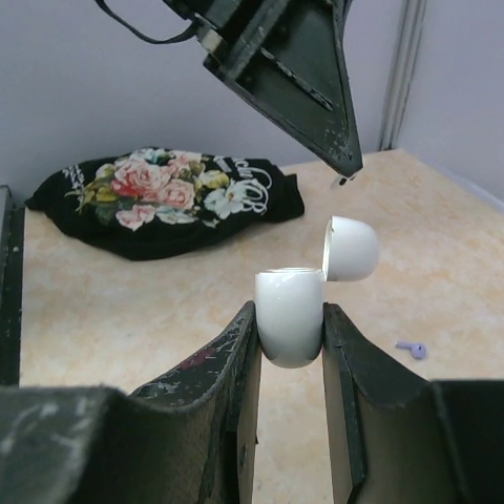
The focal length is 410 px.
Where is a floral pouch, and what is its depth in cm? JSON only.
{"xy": [147, 204], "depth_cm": 56.2}
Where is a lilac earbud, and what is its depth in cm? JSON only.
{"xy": [418, 351], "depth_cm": 43.5}
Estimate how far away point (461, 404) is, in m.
0.033
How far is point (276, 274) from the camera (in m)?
0.117
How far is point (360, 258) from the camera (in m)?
0.126
